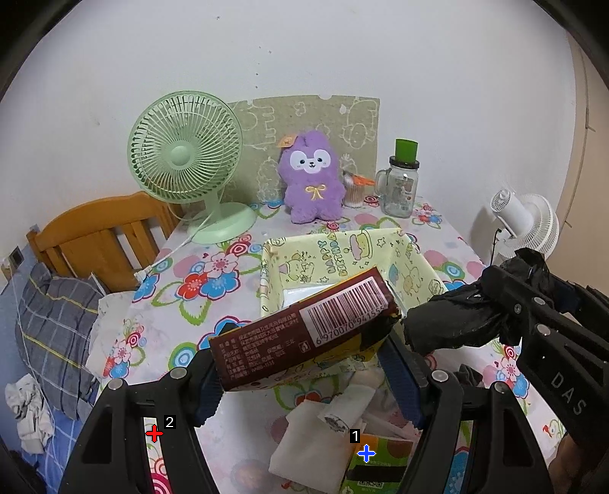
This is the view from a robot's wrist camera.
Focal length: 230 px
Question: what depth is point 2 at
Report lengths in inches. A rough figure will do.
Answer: roughly 7 in

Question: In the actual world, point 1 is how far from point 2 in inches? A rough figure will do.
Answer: roughly 9 in

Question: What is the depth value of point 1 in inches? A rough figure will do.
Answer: roughly 6 in

